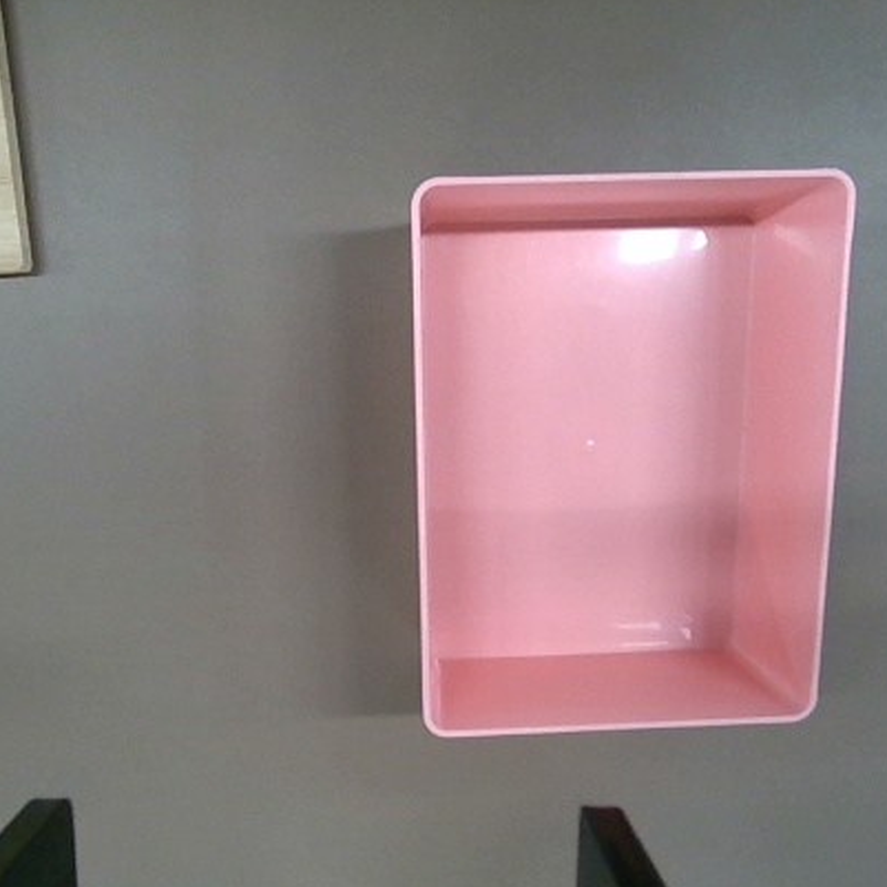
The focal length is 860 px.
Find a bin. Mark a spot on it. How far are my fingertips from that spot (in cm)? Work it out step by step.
Where the fingertips would meet: pixel (334, 821), depth ≈ 16.4 cm
Bin: pixel (616, 441), depth ≈ 58.4 cm
Forward = object depth − fingertip depth = 58.4 − 16.4 = 42.0 cm
Right of the fingertips ≈ 16.5 cm
Down from the fingertips ≈ -10.7 cm
Straight-line distance = √(forward² + right² + down²) = √(42.0² + 16.5² + (-10.7)²) = 46.4 cm
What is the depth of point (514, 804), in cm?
63.8
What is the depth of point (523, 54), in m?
0.531
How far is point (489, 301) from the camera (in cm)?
56.3
